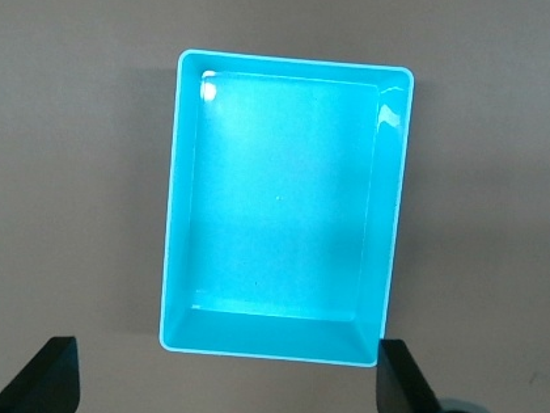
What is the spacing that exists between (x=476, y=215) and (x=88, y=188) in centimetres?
48.6

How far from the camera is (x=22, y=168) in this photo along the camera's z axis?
61.7 centimetres

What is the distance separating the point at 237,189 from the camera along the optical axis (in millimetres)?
630

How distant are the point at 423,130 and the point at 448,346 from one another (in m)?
0.28

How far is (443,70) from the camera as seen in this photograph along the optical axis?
0.61m

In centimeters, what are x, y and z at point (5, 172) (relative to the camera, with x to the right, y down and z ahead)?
(-33.5, -4.3, 61.7)

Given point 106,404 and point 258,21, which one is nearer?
point 258,21

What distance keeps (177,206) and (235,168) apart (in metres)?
0.10

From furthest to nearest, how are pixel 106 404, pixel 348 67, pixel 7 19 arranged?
1. pixel 106 404
2. pixel 7 19
3. pixel 348 67

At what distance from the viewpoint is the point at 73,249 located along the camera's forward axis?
2.086 feet

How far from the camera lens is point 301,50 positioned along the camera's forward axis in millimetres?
605

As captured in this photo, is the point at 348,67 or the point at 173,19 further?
the point at 173,19

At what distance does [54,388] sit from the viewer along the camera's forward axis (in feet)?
0.45

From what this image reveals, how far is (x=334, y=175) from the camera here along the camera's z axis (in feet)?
2.07

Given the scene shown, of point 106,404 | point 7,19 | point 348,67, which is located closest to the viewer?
point 348,67

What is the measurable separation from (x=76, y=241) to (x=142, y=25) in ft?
0.92

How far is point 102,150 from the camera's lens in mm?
617

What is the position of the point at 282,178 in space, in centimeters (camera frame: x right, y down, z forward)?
(0.8, -3.5, 63.0)

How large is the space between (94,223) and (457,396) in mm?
519

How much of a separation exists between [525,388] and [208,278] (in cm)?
43.9

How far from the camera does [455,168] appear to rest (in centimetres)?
63.4

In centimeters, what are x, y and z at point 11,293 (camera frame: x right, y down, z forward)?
(-33.7, 11.0, 64.2)

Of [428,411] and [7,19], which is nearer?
[428,411]
